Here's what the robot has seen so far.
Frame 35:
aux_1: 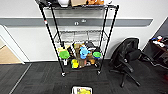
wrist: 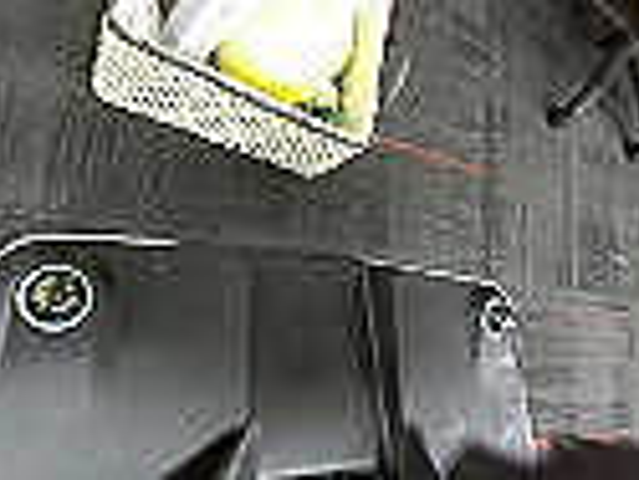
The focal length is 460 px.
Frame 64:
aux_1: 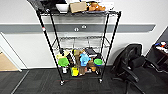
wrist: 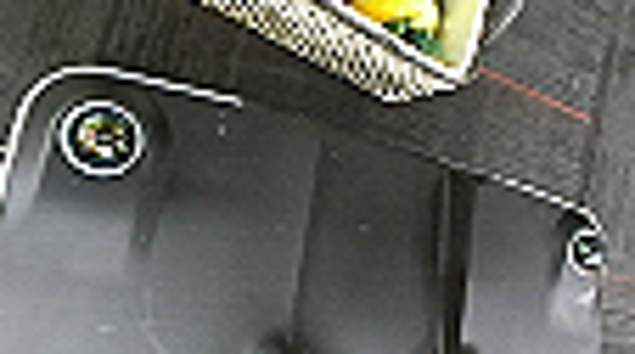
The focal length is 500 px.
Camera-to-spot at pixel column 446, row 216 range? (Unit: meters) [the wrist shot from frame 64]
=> 0.559m
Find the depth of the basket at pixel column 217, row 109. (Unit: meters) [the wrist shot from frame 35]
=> 0.648m
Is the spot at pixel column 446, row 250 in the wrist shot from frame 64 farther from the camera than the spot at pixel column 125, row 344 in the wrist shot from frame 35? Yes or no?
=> Yes
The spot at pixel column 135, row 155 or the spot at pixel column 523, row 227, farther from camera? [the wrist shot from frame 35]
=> The spot at pixel column 523, row 227
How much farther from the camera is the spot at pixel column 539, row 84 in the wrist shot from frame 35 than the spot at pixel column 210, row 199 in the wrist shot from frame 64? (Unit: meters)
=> 0.832m
